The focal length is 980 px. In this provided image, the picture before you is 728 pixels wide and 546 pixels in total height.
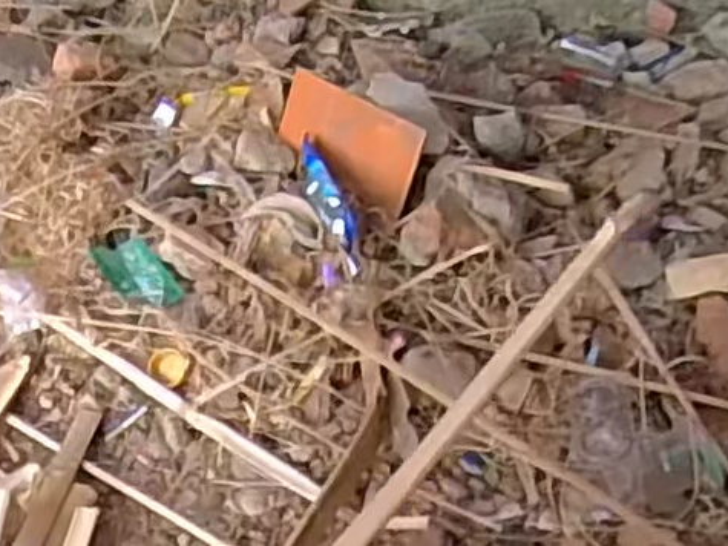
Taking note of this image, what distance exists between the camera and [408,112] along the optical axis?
1.119 meters

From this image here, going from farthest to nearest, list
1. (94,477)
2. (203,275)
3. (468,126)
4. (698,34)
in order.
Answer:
(698,34) > (468,126) > (203,275) > (94,477)

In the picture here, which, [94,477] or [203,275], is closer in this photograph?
[94,477]

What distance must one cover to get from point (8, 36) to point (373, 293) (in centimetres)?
69.7

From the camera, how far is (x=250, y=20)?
1.392 m

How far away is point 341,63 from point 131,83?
28.5 centimetres

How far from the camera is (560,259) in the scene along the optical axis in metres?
1.061

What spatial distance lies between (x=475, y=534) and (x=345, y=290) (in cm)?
27.6

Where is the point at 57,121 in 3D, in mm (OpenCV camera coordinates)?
(-371, -183, 1175)

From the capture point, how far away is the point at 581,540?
866 millimetres

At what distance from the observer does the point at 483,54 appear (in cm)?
132.3

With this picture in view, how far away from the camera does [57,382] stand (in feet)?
3.235

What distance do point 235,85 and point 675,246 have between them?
0.590 meters

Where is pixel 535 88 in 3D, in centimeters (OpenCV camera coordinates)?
(22.5, -24.2, 129.3)

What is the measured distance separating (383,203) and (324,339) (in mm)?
181

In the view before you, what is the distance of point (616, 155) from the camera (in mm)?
1205

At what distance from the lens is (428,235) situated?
101.7 cm

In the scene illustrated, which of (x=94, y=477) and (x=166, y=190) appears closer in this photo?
(x=94, y=477)

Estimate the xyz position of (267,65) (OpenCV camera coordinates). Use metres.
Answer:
(-0.130, -0.280, 1.315)

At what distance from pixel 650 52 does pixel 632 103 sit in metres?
0.098

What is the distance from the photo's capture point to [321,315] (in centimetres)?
101.2

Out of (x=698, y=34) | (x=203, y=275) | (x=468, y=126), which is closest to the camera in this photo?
(x=203, y=275)

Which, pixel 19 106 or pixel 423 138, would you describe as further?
pixel 19 106
